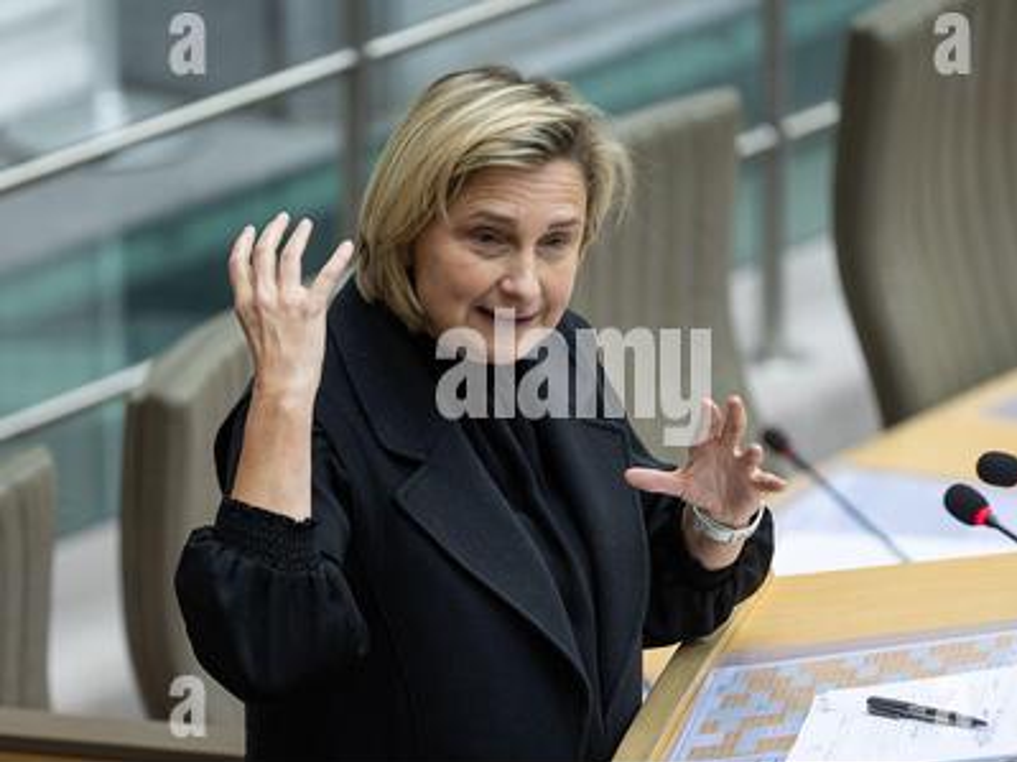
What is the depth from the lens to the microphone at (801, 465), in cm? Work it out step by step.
Edge pixels: (762, 429), (910, 560)
Real size across the line of sight ≈ 26.3 cm
Size in the image = √((910 − 762)² + (560 − 429)²) = 198 px
Focal length ≈ 5940 px
Distance from the camera = focal length × real size ÷ size in the image = 5940 × 26.3 ÷ 198 = 789.0 cm
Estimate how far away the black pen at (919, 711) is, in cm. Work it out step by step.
Edge pixels: (866, 704), (987, 724)
Real size across the line of sight ≈ 10.6 cm
Size in the image = √((987 − 866)² + (724 − 704)²) = 123 px
Distance from the camera = focal length × real size ÷ size in the image = 5940 × 10.6 ÷ 123 = 511.9 cm
